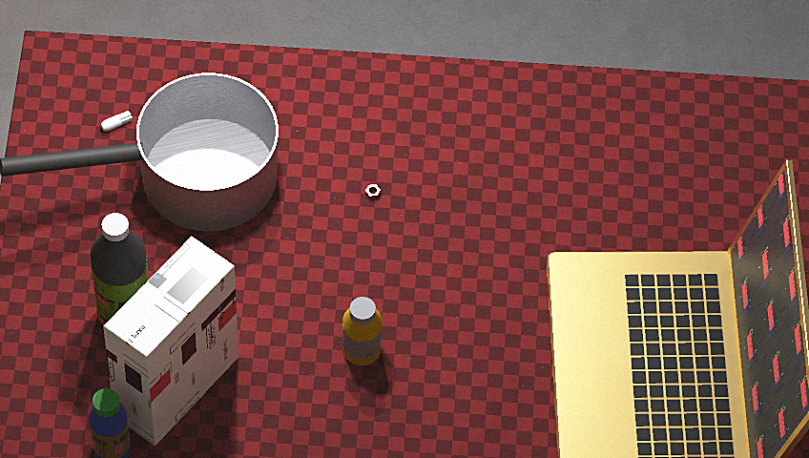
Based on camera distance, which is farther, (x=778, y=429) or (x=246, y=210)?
(x=246, y=210)

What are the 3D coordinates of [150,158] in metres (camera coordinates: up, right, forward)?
(0.086, -0.312, 3.674)

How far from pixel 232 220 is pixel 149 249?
106mm

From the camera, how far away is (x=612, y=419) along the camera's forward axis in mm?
3487

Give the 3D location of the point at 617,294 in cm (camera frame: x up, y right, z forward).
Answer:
(-7.8, 25.5, 357.8)

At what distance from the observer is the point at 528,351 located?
3.547 meters

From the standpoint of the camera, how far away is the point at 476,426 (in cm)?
349.1

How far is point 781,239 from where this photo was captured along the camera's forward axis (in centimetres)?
343.4

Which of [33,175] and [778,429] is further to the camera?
[33,175]

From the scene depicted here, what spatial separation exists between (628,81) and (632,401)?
46.5 cm

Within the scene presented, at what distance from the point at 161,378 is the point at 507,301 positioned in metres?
0.459

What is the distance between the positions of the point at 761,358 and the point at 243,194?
0.645 metres

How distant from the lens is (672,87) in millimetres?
3756

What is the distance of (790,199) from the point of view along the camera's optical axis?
342.2 centimetres

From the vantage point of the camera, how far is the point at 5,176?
352.9 cm

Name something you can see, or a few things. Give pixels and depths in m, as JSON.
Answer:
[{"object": "bottle", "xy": [362, 332], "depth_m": 3.473}]

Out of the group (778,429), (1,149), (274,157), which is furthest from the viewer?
(1,149)

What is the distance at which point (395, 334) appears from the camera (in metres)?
3.555
